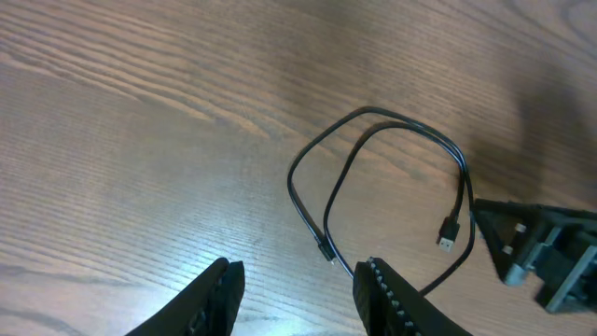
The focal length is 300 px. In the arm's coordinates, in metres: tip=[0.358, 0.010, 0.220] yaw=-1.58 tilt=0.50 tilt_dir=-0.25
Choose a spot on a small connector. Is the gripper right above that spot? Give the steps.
Small connector: at (451, 227)
Where the gripper would land: (271, 206)
Error right in the picture ≈ 0.198 m
Error up in the picture ≈ -0.023 m
Picture right, in the arm's axes = (cos(yaw), sin(yaw)) = (cos(-1.58), sin(-1.58)) = (-0.009, -1.000)
Picture up, in the arm's axes = (-sin(yaw), cos(yaw)) = (1.000, -0.009)
Move = error right · picture right + error up · picture up = 0.198 · (-0.009, -1.000) + (-0.023) · (1.000, -0.009) = (-0.025, -0.198) m
Goal = tip + move = (0.358, 0.010) + (-0.025, -0.198) = (0.333, -0.188) m
Length of the move = √((-0.025)² + (-0.198)²) = 0.200 m
Lined up (within 0.02 m)? 0.200 ≥ 0.02, so no
